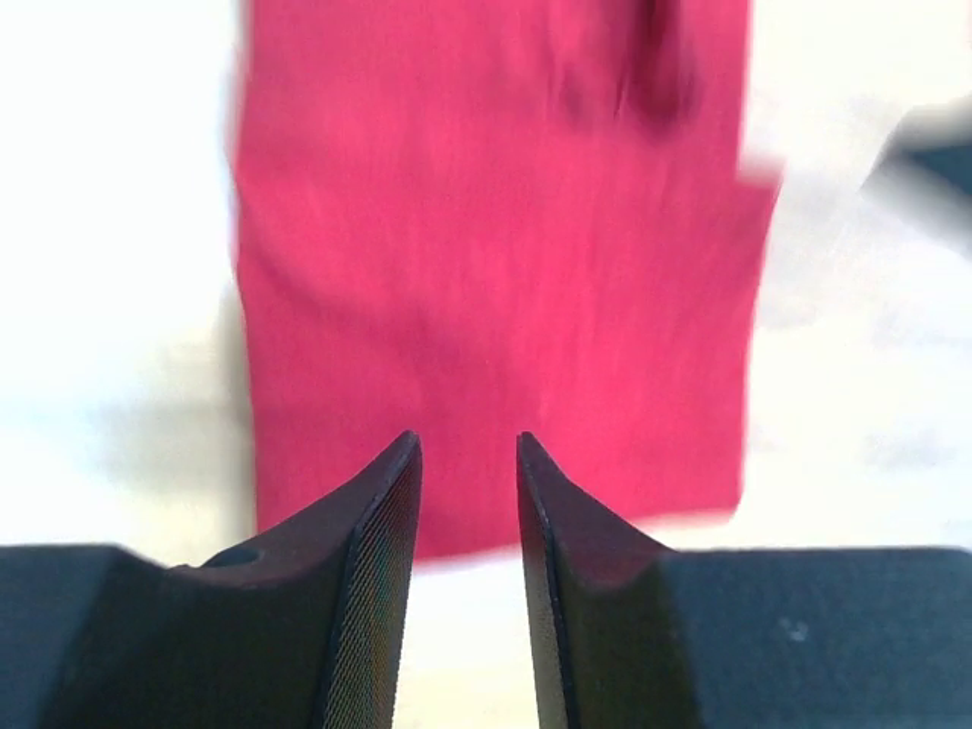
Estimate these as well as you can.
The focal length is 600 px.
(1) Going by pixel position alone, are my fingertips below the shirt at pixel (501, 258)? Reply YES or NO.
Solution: YES
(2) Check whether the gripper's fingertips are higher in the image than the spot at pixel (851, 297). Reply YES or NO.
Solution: NO
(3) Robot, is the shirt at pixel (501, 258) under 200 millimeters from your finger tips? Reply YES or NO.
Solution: YES
